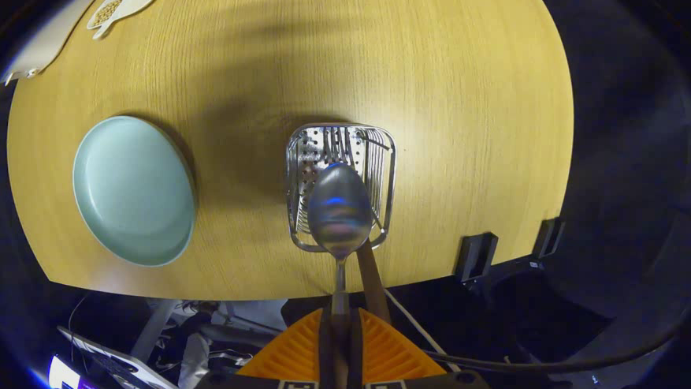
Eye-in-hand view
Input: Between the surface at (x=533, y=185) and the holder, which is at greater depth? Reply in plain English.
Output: Between the surface at (x=533, y=185) and the holder, the greater distance from the camera belongs to the surface at (x=533, y=185).
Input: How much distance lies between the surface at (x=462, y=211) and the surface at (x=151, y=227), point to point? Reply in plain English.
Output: The estimated distance from the surface at (x=151, y=227) to the surface at (x=462, y=211) is 42.6 centimetres.
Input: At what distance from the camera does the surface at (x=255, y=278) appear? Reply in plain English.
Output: The depth of the surface at (x=255, y=278) is 33.0 centimetres.
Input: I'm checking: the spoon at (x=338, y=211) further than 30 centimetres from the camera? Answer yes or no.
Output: No
